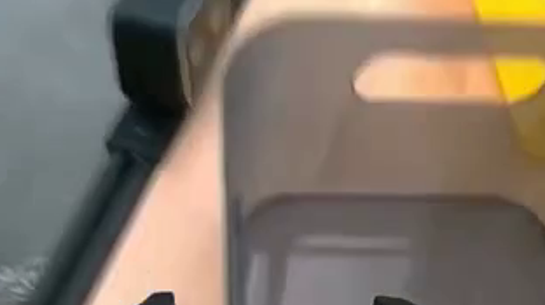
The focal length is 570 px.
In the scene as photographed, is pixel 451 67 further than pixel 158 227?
Yes

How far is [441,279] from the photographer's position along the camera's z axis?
0.664ft

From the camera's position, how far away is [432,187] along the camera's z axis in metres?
0.222

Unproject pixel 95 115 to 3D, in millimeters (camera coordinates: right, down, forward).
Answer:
(-323, -66, 1020)

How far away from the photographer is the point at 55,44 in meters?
1.098

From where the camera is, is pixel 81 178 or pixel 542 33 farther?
pixel 81 178

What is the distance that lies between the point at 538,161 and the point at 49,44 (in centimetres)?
103.9

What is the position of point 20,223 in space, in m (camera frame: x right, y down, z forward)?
(-0.415, 0.117, 0.893)

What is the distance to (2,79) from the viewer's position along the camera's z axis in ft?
3.417

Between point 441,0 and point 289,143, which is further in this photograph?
point 441,0

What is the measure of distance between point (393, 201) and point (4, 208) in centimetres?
84.8

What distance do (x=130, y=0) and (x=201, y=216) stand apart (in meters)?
0.077

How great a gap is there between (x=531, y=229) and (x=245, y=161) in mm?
111

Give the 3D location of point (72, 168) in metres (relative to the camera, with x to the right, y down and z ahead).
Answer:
(-0.346, 0.027, 0.958)

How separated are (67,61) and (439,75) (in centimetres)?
95.7

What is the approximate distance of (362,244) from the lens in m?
0.206

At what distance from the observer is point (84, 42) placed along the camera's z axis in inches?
43.62

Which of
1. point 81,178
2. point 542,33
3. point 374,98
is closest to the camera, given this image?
point 542,33

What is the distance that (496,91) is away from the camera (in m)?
0.251

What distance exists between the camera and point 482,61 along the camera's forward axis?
25.9 centimetres

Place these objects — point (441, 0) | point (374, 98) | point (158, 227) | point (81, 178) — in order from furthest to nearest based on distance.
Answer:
point (81, 178)
point (441, 0)
point (374, 98)
point (158, 227)

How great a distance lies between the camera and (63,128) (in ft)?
3.277
